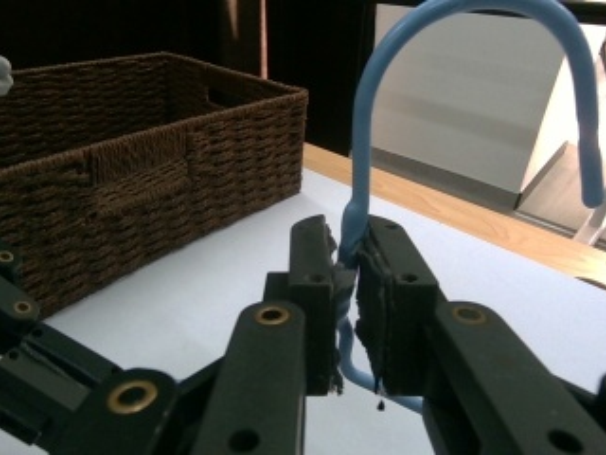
[INFO] point (387, 137) minus point (531, 217) depth (centimeters): 30
[INFO] farther object (point (529, 194) | point (449, 205)): point (529, 194)
[INFO] Euclidean point (449, 205)–point (286, 194) (centimeters): 20
